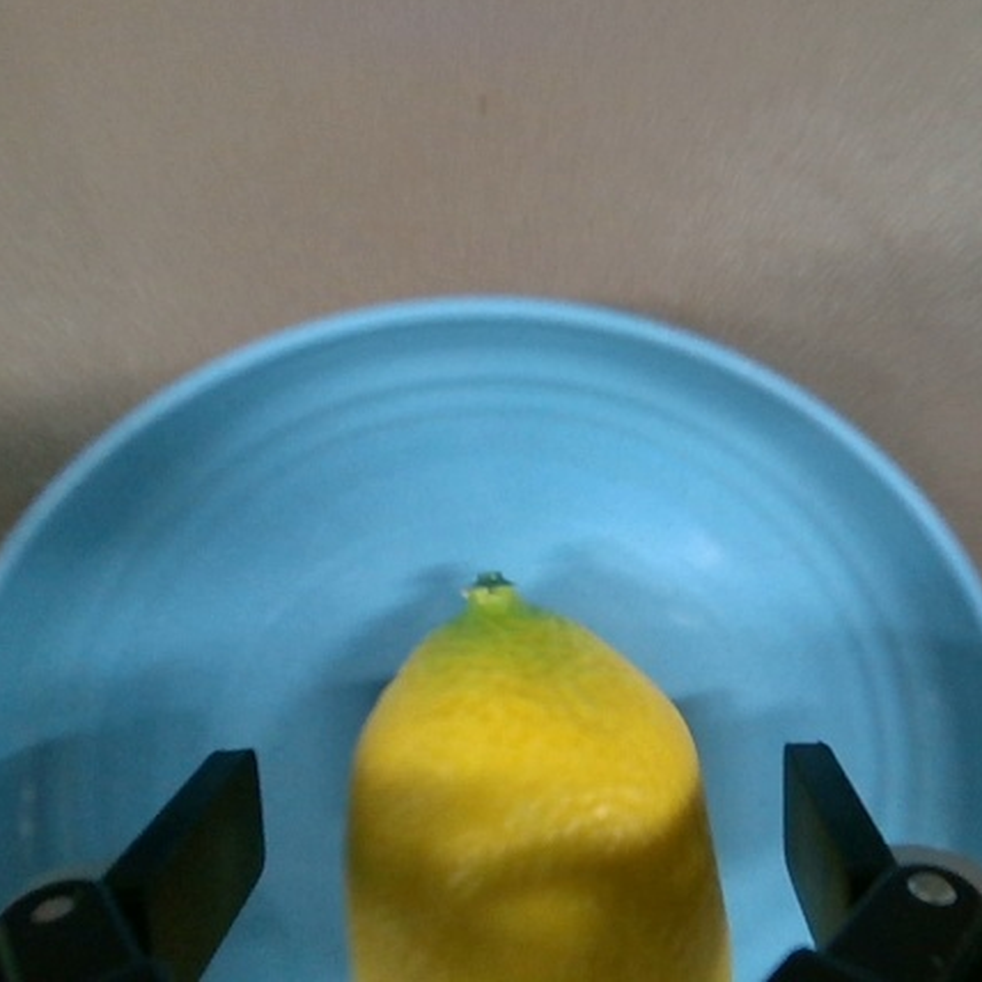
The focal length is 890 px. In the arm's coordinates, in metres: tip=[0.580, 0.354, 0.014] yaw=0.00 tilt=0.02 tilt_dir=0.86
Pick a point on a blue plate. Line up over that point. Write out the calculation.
Blue plate: pixel (466, 457)
Where the gripper would land: (525, 758)
Gap right in the picture ≈ -0.011 m
Gap up in the picture ≈ 0.055 m
Picture right, in the arm's axes = (cos(yaw), sin(yaw)) = (cos(0.00), sin(0.00)) = (1.000, 0.000)
Picture up, in the arm's axes = (-sin(yaw), cos(yaw)) = (0.000, 1.000)
Move = gap right × picture right + gap up × picture up = -0.011 × (1.000, 0.000) + 0.055 × (0.000, 1.000) = (-0.011, 0.055) m
Goal = tip + move = (0.580, 0.354) + (-0.011, 0.055) = (0.569, 0.409) m
Distance to move = √((-0.011)² + 0.055²) = 0.056 m
Lined up already (within 0.02 m)? 0.056 ≥ 0.02, so no
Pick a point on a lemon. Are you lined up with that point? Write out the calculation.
Lemon: pixel (535, 801)
Where the gripper would land: (525, 758)
Gap right in the picture ≈ 0.003 m
Gap up in the picture ≈ 0.011 m (measured parallel to the ground, though from here the point appears below the landing spot)
Picture right, in the arm's axes = (cos(yaw), sin(yaw)) = (cos(0.00), sin(0.00)) = (1.000, 0.000)
Picture up, in the arm's axes = (-sin(yaw), cos(yaw)) = (0.000, 1.000)
Move = gap right × picture right + gap up × picture up = 0.003 × (1.000, 0.000) + 0.011 × (0.000, 1.000) = (0.003, 0.011) m
Goal = tip + move = (0.580, 0.354) + (0.003, 0.011) = (0.583, 0.365) m
Distance to move = √(0.003² + 0.011²) = 0.011 m
Lined up (within 0.02 m)? 0.011 < 0.02, so yes
